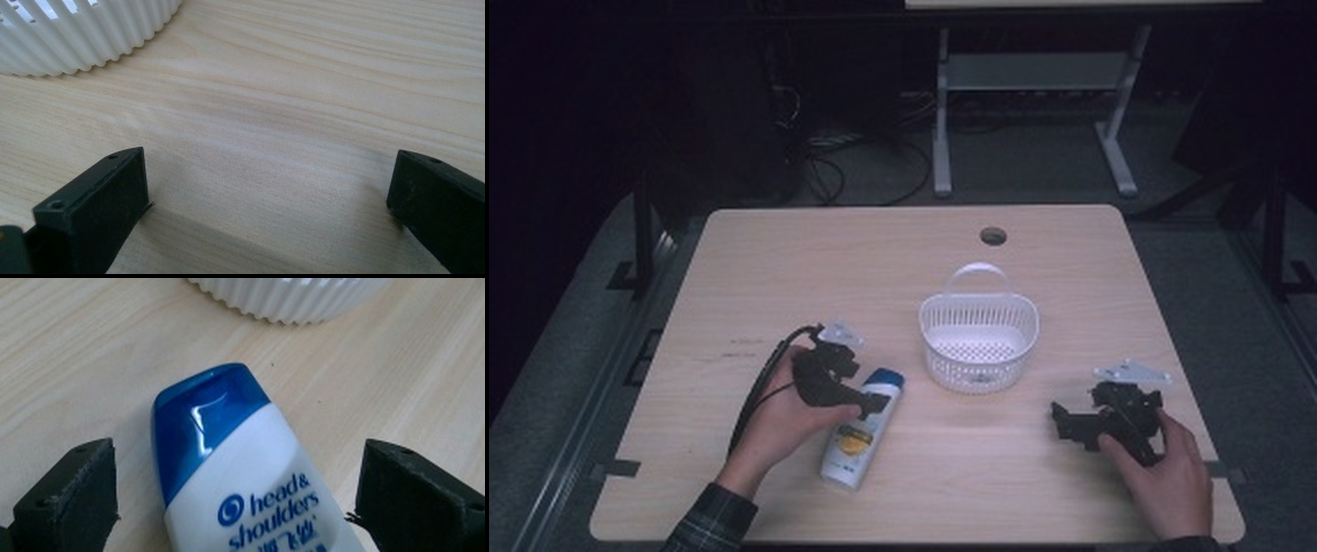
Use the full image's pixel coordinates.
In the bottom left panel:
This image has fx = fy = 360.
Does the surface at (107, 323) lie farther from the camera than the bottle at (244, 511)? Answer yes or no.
Yes.
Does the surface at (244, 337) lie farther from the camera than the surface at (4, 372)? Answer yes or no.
Yes.
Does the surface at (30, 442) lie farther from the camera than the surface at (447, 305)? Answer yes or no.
No.
